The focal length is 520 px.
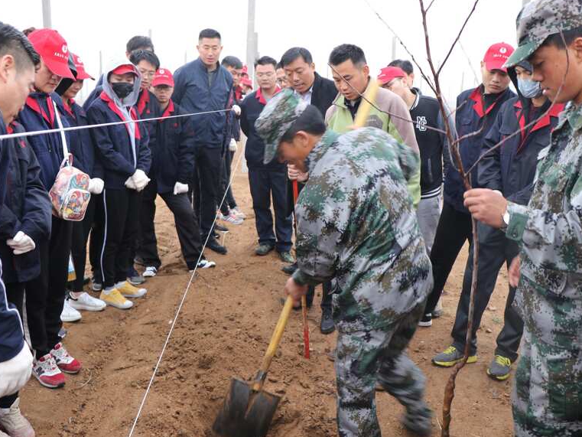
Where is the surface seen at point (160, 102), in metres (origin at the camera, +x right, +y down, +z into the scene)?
(-1.38, -1.22, 5.53)

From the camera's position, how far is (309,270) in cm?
259

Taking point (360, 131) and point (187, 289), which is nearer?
point (360, 131)

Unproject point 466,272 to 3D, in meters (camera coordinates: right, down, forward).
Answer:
(1.36, 0.41, 3.99)

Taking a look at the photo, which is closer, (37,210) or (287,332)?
(37,210)

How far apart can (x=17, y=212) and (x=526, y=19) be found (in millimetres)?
2826

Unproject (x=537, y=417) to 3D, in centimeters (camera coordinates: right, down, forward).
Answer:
(96, 78, 202)

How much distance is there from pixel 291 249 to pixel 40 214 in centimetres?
361

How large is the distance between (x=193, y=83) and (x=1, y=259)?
11.9ft

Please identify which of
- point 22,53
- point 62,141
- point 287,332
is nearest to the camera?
point 22,53

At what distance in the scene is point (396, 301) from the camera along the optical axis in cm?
253

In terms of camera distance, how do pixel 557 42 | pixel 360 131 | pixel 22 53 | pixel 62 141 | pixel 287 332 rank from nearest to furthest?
pixel 557 42, pixel 22 53, pixel 360 131, pixel 62 141, pixel 287 332

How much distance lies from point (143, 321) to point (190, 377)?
1127mm

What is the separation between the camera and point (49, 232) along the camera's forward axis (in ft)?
10.6

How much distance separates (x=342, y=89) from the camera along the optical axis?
13.5ft

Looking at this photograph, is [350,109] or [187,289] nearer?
[350,109]

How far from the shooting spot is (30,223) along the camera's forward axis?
3.07m

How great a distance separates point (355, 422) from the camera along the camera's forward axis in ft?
8.54

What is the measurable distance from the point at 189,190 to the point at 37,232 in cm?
299

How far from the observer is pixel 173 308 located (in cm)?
490

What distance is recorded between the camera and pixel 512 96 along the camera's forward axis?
4.03 meters

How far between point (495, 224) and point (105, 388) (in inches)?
115

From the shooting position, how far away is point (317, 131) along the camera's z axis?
2567mm
